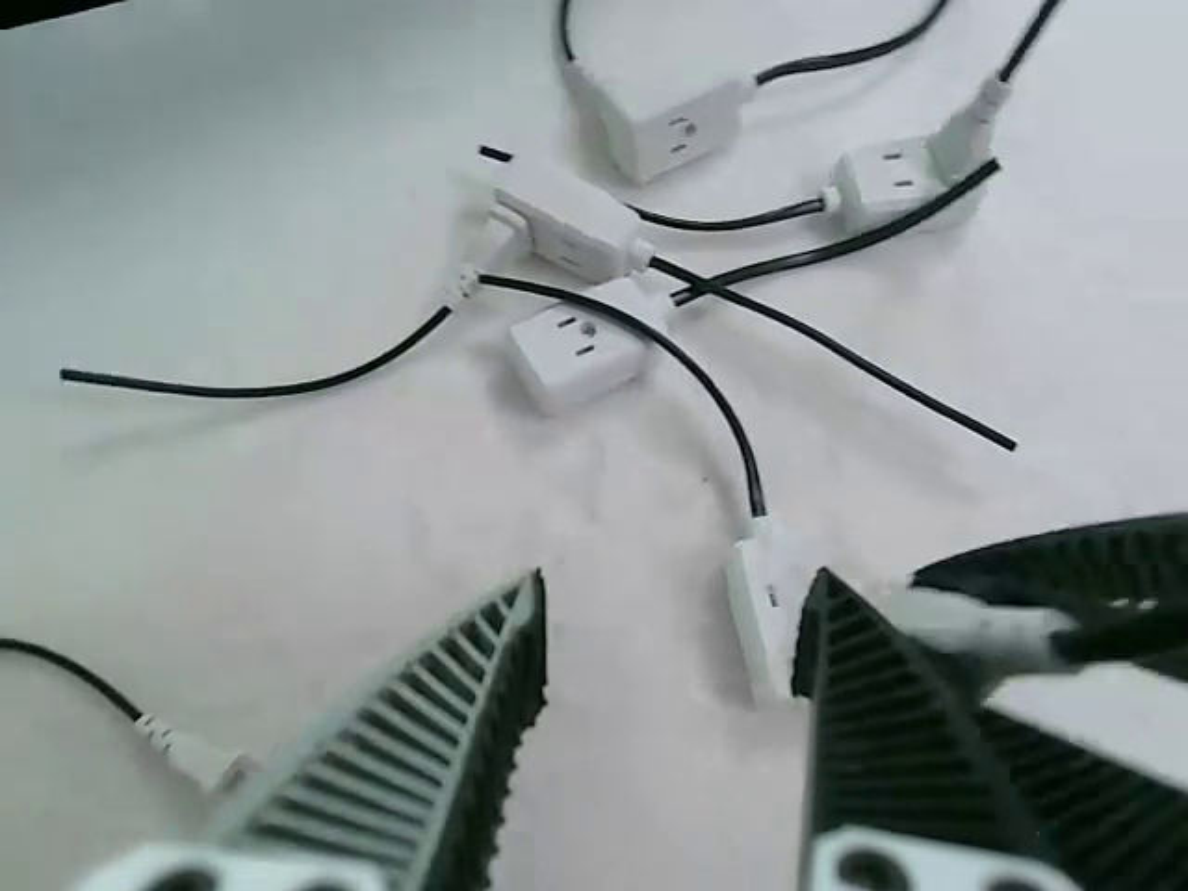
how long the white adaptor in real life Answer: It's 2.3 inches long.
In this picture, how far from the camera is the white two-prong plug? Answer: I'd estimate 10.0 inches.
How wide must the gripper open to fit around the white adaptor? Answer: Somewhere near 1.2 inches.
I want to know how far the white adaptor is from the camera. Answer: Around 11.2 inches.
Length of the straight line joining the white two-prong plug at column 761, row 602 and the white adaptor at column 557, row 212? Answer: Somewhere around 5.7 inches.
